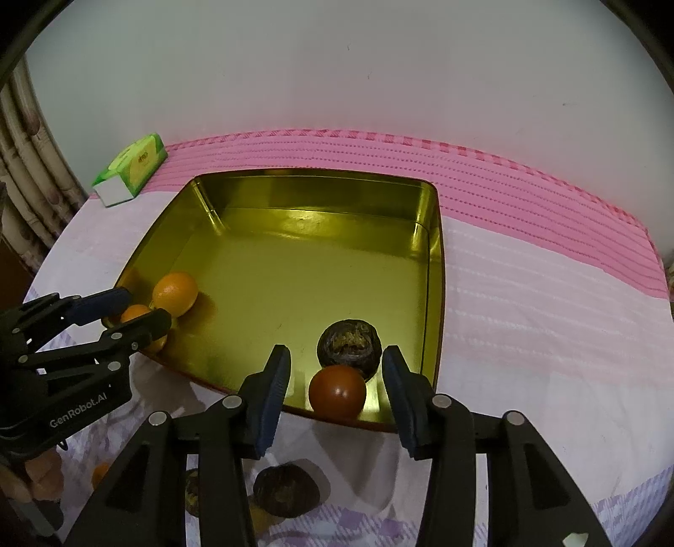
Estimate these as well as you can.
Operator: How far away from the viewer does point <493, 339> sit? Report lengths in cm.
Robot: 16.1 cm.
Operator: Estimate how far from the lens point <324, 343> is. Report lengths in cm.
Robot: 14.9 cm.
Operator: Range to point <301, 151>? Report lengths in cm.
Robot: 31.3 cm.
